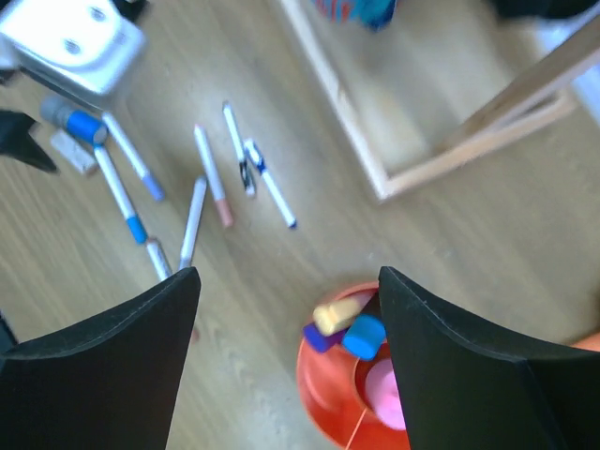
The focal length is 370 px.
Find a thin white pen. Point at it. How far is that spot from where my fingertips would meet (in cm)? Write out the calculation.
Where the fingertips would meet: pixel (287, 275), depth ≈ 14.9 cm
Thin white pen: pixel (250, 147), depth ≈ 42.0 cm
Ahead = object depth − fingertip depth = 42.0 − 14.9 = 27.1 cm
Right of the fingertips ≈ -5.3 cm
Down from the fingertips ≈ -11.0 cm
Total distance = √(ahead² + right² + down²) = √(27.1² + (-5.3)² + (-11.0)²) = 29.7 cm
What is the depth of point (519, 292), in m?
0.420
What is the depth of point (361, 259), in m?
0.419
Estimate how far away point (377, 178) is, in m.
0.374
